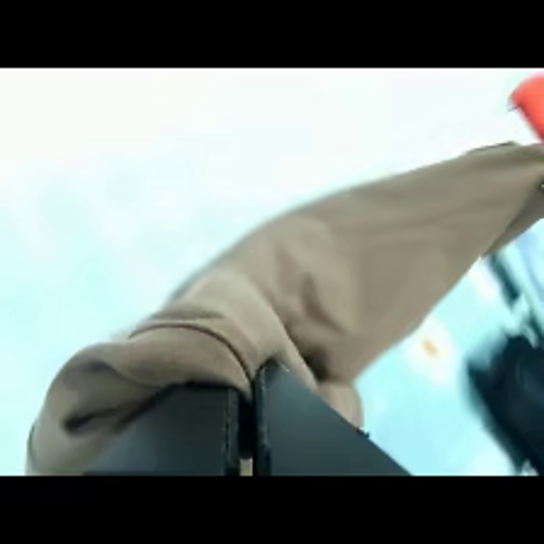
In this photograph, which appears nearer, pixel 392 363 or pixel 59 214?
pixel 59 214

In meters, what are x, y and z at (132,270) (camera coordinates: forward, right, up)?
(0.619, -0.128, 0.012)

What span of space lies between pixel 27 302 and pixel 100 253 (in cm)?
9.3

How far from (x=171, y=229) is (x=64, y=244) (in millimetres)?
126

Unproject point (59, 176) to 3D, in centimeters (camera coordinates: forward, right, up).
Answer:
(61.3, -20.4, 11.1)

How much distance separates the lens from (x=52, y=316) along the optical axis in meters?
0.555

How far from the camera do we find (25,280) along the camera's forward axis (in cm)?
55.4

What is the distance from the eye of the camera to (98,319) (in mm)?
578

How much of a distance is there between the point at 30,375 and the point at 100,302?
10.0cm

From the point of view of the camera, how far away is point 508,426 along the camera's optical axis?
0.787 meters

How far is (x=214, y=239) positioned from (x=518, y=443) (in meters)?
0.491

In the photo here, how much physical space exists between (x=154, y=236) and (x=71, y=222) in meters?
0.092

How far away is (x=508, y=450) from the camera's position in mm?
780

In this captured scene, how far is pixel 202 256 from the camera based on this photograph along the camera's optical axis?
2.194 feet

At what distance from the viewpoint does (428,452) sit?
722 mm

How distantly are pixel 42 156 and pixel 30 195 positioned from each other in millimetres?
51

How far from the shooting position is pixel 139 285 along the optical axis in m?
0.617

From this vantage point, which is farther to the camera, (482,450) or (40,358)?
(482,450)

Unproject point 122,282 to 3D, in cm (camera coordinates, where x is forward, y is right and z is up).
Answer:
(60.7, -13.6, -0.1)

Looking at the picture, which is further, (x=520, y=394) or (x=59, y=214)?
(x=520, y=394)

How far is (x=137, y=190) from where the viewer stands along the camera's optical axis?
25.91 inches
